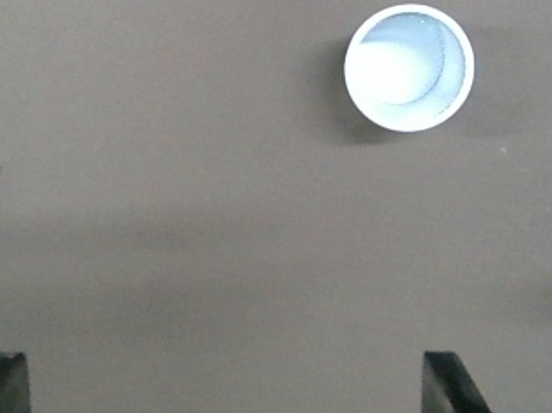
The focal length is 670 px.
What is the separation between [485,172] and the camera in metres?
0.591

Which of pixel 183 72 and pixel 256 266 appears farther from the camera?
pixel 256 266

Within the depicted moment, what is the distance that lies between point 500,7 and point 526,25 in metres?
0.026

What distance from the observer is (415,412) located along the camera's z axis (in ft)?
2.175

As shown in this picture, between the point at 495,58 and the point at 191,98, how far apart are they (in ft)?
0.866

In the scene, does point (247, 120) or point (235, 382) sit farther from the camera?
point (235, 382)

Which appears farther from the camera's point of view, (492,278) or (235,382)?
(235,382)

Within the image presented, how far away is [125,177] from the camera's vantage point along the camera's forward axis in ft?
2.034

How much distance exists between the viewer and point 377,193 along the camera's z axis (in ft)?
1.983

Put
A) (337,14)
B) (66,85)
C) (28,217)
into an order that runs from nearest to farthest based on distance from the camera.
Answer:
(337,14)
(66,85)
(28,217)

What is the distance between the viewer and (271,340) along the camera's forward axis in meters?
0.655

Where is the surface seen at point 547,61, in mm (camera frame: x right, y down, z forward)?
(228, -122, 559)

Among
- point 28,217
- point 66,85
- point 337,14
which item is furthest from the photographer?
point 28,217

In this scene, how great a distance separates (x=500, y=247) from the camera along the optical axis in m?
0.609

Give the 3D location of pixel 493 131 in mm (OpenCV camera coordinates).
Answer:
(187, -66, 580)

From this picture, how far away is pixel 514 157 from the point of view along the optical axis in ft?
1.919

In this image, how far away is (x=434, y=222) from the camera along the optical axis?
608 millimetres

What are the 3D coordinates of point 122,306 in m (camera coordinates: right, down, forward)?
(-0.149, 0.096, 0.658)

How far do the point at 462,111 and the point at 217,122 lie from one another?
0.701ft

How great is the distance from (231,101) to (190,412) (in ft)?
1.030

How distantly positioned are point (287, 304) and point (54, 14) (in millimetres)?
340

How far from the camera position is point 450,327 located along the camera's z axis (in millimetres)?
635

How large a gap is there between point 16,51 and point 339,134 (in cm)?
30.2
